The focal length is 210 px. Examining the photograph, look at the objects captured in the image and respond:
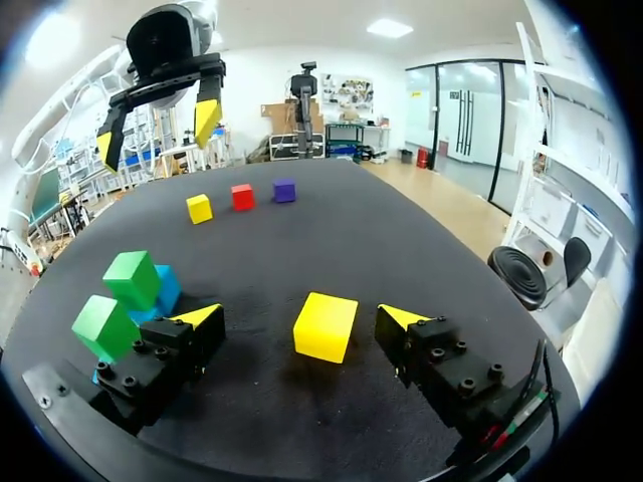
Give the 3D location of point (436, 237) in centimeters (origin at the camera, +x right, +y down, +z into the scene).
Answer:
(16.3, 0.5, 23.3)

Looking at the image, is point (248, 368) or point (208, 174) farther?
point (208, 174)

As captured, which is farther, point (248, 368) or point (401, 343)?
point (248, 368)

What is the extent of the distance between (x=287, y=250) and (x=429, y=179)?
3.764m

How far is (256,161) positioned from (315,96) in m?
1.850

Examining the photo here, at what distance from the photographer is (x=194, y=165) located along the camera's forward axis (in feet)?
8.373

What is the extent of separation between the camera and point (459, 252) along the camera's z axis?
203 millimetres

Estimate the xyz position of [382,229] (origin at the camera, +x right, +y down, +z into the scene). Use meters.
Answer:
(0.092, -0.005, 0.251)

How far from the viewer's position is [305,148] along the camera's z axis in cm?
244.6

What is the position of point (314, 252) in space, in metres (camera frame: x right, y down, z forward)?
(0.007, 0.019, 0.216)

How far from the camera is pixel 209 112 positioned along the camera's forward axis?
135 millimetres

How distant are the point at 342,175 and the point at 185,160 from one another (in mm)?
3870

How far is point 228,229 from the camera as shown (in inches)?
10.18

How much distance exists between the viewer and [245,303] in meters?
0.156

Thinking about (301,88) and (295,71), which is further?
(295,71)

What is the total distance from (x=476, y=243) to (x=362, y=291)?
2.050 meters

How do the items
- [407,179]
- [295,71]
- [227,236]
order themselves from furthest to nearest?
1. [295,71]
2. [407,179]
3. [227,236]

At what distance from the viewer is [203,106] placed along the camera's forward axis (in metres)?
0.135

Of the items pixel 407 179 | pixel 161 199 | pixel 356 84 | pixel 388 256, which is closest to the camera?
pixel 388 256

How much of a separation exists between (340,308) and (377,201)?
0.250 meters

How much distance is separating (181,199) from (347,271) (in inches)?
13.69

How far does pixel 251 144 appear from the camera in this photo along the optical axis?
155.49 inches

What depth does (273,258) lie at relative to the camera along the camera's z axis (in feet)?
0.682
